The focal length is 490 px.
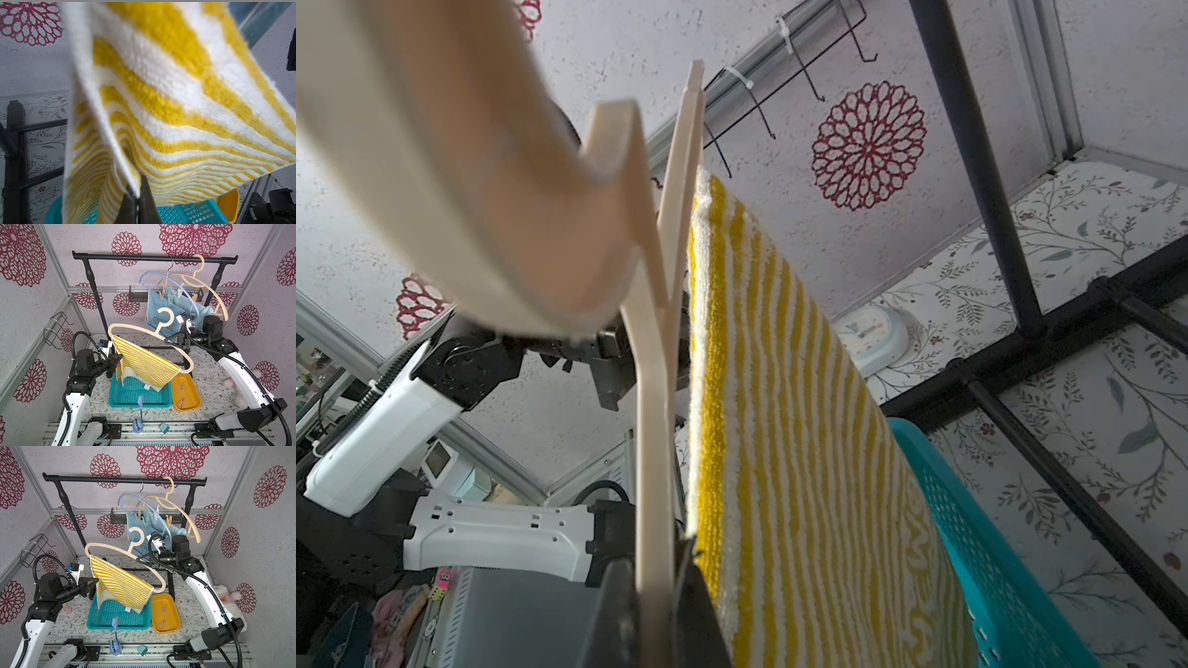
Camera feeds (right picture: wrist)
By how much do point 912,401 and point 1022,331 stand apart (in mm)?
128

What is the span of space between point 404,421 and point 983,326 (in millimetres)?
646

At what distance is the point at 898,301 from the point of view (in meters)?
0.77

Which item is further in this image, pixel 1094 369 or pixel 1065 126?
pixel 1065 126

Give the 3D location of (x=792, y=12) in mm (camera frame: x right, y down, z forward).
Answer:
(57, -378, 621)

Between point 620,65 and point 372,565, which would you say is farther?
point 620,65

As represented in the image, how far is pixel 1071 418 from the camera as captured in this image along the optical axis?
1.796ft

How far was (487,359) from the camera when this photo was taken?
357mm

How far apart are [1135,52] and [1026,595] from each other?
0.60m

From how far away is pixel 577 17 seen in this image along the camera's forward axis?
0.56 metres

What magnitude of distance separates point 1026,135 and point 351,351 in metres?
1.07

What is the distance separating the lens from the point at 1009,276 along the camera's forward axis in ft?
1.74

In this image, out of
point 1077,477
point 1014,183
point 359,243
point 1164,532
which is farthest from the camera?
point 1014,183

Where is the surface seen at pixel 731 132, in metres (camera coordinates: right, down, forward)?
(-0.019, -0.264, 0.677)

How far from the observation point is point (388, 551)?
1.357 feet

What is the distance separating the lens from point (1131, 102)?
68.9 centimetres

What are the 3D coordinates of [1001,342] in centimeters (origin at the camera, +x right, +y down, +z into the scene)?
(27.5, 0.7, 59.4)

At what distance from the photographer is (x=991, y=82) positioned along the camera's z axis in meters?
0.75

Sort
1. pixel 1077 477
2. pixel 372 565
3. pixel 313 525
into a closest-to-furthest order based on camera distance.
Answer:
pixel 313 525 < pixel 372 565 < pixel 1077 477

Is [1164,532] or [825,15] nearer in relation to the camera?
[1164,532]

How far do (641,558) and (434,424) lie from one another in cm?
36.4

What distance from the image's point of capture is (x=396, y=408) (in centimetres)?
34.7

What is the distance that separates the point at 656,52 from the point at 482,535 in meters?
0.57
